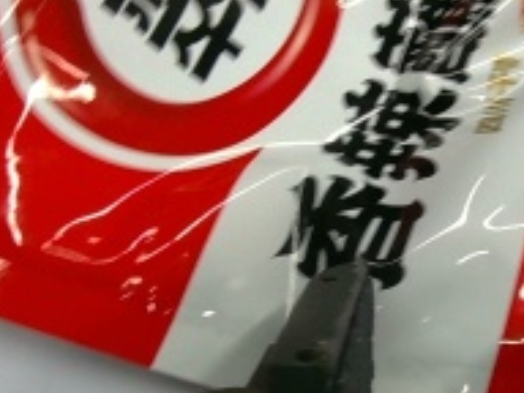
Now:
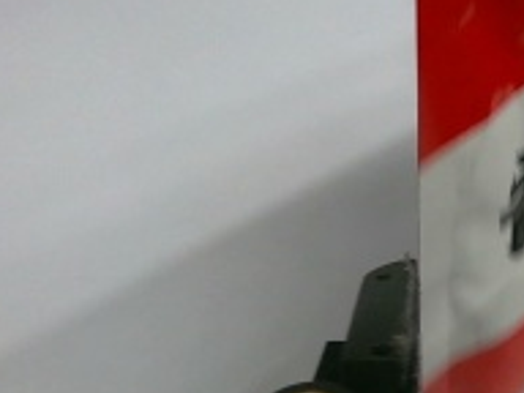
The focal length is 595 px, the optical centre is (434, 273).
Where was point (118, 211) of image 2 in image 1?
out of view
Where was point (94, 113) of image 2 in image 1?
out of view
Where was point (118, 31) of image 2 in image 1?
out of view
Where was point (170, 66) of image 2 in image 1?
out of view
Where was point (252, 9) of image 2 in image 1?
out of view
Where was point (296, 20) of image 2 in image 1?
out of view
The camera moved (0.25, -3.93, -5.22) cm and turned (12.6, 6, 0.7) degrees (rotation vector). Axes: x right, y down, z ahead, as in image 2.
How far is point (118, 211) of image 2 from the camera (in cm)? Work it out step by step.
In image 1: out of view, so can't triangulate
Depth by eye ≈ 22.3 cm
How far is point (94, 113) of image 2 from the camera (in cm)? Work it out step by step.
In image 1: out of view, so can't triangulate
Depth by eye ≈ 25.6 cm
